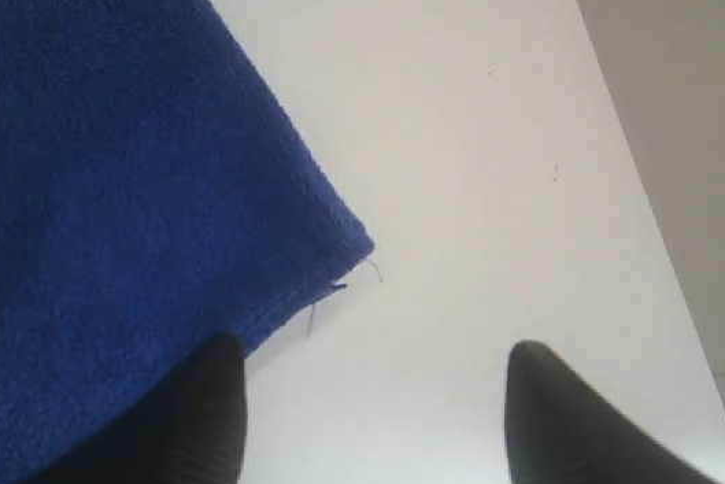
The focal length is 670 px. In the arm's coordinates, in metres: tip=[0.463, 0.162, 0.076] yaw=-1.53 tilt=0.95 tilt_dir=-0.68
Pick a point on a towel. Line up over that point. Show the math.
Towel: pixel (139, 207)
Going straight down, the gripper lands at: (182, 397)
Offset right in the image ≈ -0.018 m
Offset up in the image ≈ 0.044 m
Image right, in the arm's axes = (cos(yaw), sin(yaw)) = (cos(-1.53), sin(-1.53)) = (0.041, -0.999)
Image up, in the arm's axes = (-sin(yaw), cos(yaw)) = (0.999, 0.041)
Move = offset right * image right + offset up * image up = -0.018 * (0.041, -0.999) + 0.044 * (0.999, 0.041) = (0.043, 0.020) m
Target = tip + move = (0.463, 0.162) + (0.043, 0.020) = (0.506, 0.182) m
Length of the move = sqrt(0.043^2 + 0.020^2) = 0.047 m
Lined up before the move (within 0.02 m)? 0.047 >= 0.02, so no
